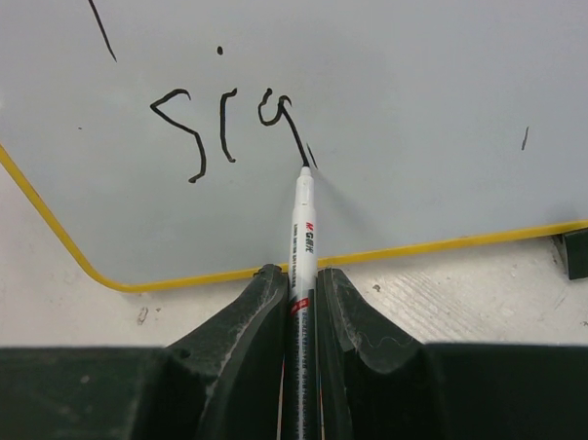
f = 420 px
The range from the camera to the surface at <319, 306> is 0.120 m.
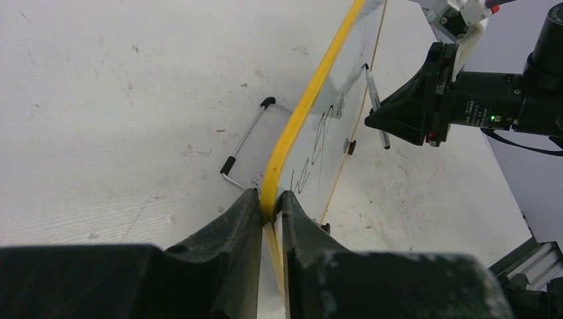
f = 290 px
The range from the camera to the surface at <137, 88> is 0.362 m.
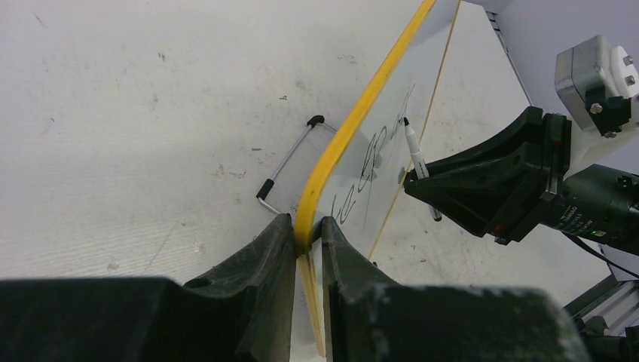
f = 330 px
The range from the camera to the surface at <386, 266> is 0.431 m.
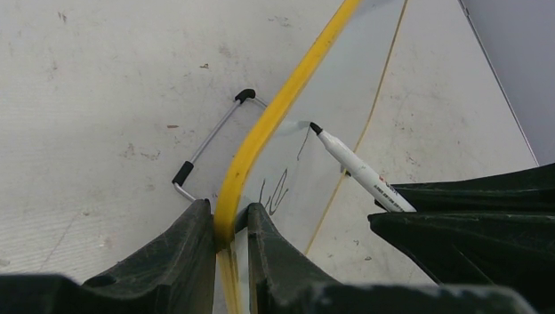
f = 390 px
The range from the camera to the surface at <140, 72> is 0.400 m.
